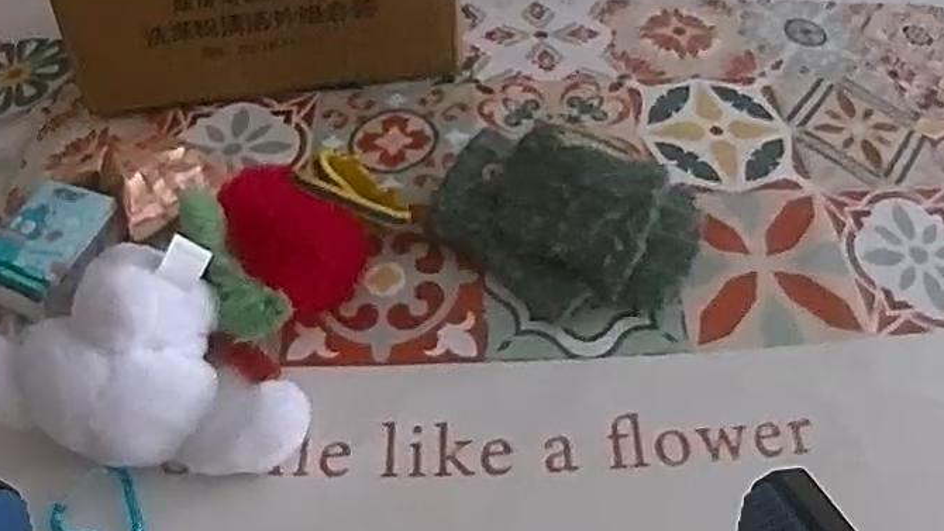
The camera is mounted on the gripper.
A tool is carried from the white plush straight over to the red fuzzy toy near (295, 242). Does it head left or right in the picture? right
Seen by the camera, which item is not farther right, the red fuzzy toy or the white plush? the white plush
